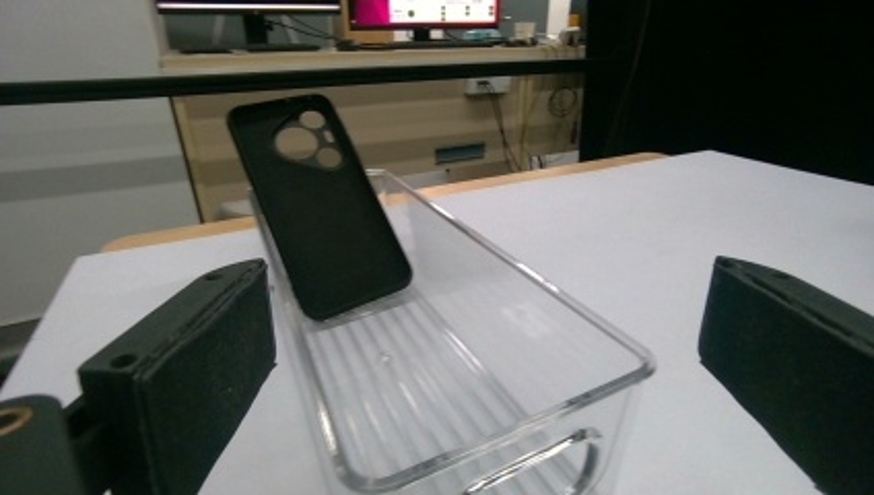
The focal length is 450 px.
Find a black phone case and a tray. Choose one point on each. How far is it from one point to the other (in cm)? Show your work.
Black phone case: at (339, 246), depth ≈ 30.4 cm
Tray: at (471, 376), depth ≈ 24.0 cm
Offset across the image ≈ 11.0 cm
Depth offset = 30.4 - 24.0 = 6.4 cm
Straight-line distance = sqrt(offset across the image^2 + depth offset^2) = sqrt(11.0^2 + 6.4^2) = 12.7 cm
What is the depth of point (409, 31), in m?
1.831
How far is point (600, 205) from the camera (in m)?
0.475
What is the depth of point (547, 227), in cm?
42.4
